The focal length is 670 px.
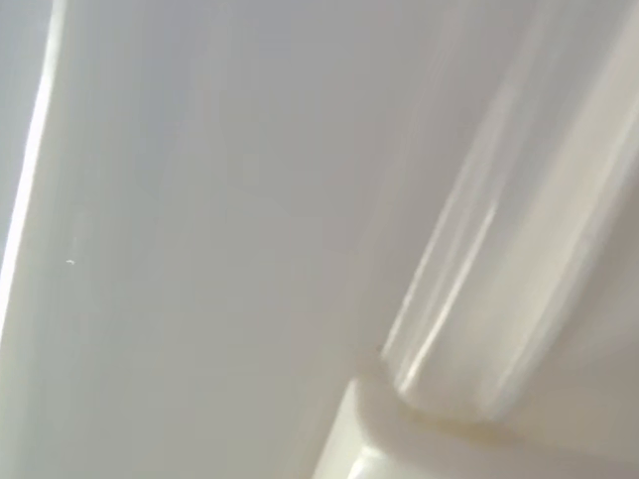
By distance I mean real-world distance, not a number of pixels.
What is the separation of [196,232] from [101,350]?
0.060 ft

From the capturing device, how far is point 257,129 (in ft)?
0.215

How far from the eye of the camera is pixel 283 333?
0.078m

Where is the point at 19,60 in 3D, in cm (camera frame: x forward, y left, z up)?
(6.6, 2.5, 1.4)

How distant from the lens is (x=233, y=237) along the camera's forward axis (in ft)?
0.233

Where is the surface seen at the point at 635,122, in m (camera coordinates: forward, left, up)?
(0.059, -0.030, 0.010)

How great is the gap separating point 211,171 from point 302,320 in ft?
0.062

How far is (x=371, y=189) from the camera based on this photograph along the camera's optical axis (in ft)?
0.223

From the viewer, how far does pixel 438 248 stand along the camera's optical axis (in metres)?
0.071

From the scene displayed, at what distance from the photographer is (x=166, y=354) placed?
0.079m

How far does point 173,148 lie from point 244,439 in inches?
1.47

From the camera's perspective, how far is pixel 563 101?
2.38 inches

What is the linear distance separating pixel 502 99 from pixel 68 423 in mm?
61

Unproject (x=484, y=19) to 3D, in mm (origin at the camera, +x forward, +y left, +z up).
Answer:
(59, -15, 18)

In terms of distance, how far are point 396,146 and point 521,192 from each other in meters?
0.013

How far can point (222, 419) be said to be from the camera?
0.085 metres

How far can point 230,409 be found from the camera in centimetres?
8.4
